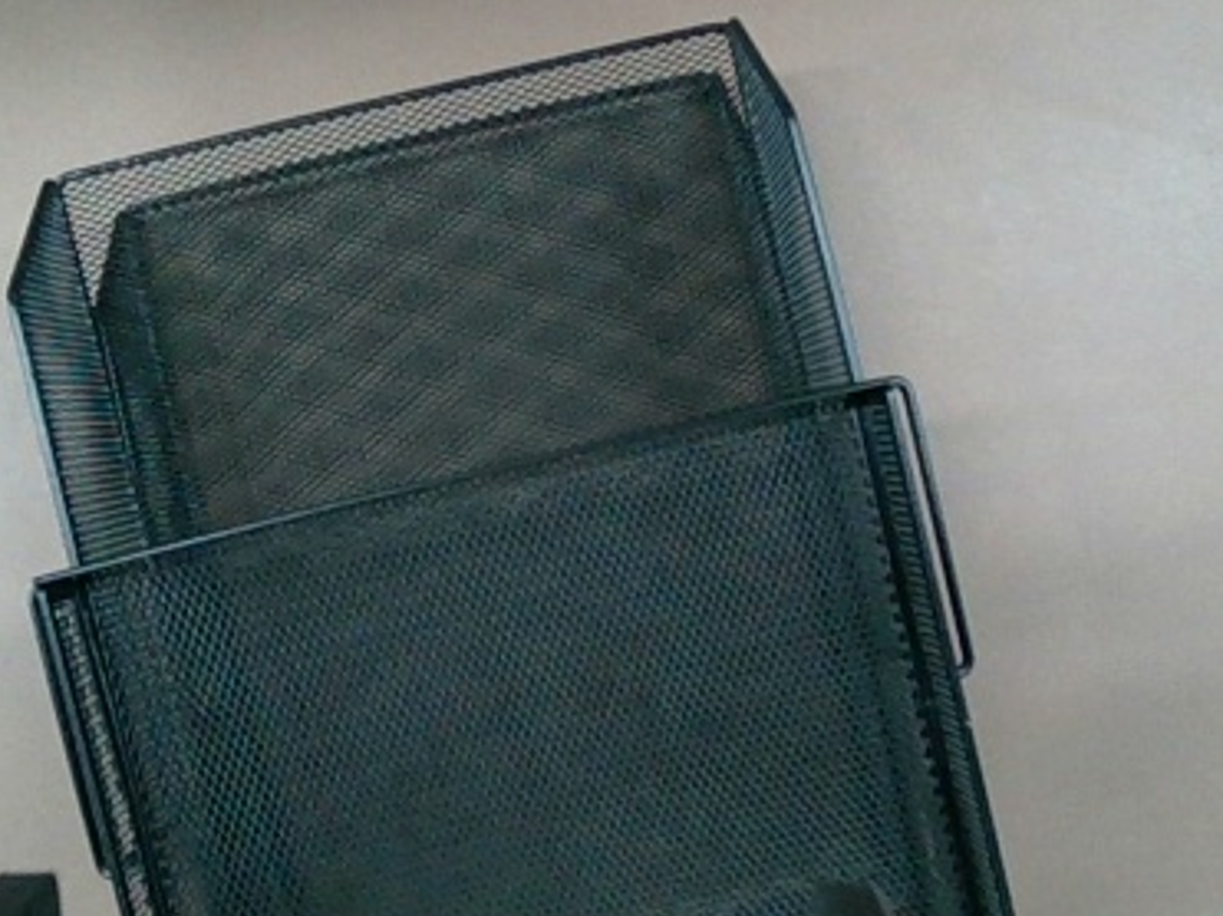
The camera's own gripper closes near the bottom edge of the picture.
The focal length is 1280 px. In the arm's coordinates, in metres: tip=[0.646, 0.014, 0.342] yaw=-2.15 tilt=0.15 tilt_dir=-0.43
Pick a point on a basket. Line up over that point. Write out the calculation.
Basket: at (499, 864)
Spot straight below the gripper: (517, 625)
Gap right in the image ≈ -0.007 m
Gap up in the image ≈ -0.091 m
Image right, in the arm's axes = (cos(yaw), sin(yaw)) = (cos(-2.15), sin(-2.15)) = (-0.547, -0.837)
Image up, in the arm's axes = (-sin(yaw), cos(yaw)) = (0.837, -0.547)
Move = gap right × image right + gap up × image up = -0.007 × (-0.547, -0.837) + (-0.091) × (0.837, -0.547) = (-0.072, 0.056) m
New position = tip + move = (0.646, 0.014) + (-0.072, 0.056) = (0.574, 0.070) m
Length of the move = √((-0.072)² + 0.056²) = 0.091 m
Lined up to begin with (within 0.02 m)? 0.091 ≥ 0.02, so no
